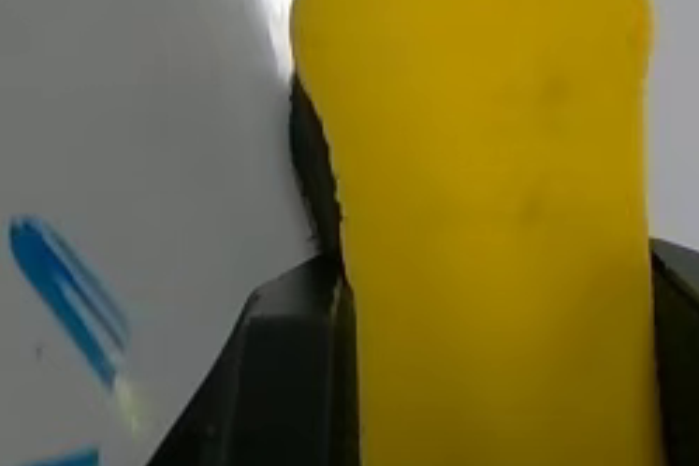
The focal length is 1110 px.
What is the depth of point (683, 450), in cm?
8.3
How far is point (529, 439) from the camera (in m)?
0.084
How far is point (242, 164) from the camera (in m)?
0.110
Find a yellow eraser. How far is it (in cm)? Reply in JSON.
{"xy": [487, 161], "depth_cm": 8.9}
